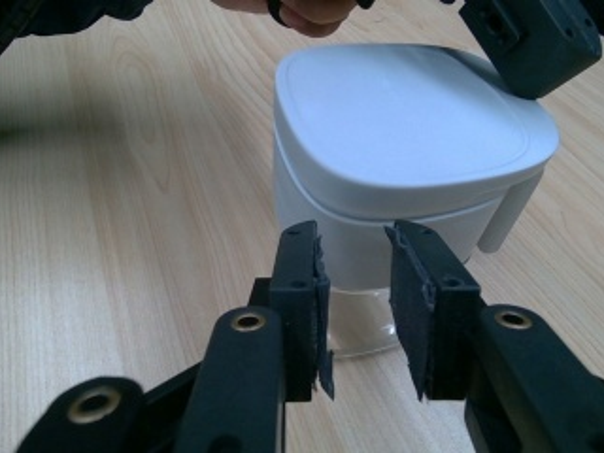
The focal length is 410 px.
Checking pixel (248, 129) against pixel (65, 201), the one with less depth is pixel (65, 201).
Between pixel (291, 38) and pixel (95, 174), the one that lies farther from the camera is pixel (291, 38).
Pixel (168, 50) sits 35.8cm from the camera.
In the real scene, pixel (168, 50) and pixel (65, 201) are separated by 17.8cm, point to point.
In camera coordinates, pixel (435, 329) has a depth of 7.4cm.
Pixel (102, 116) appears at a camera distance of 29.8cm.
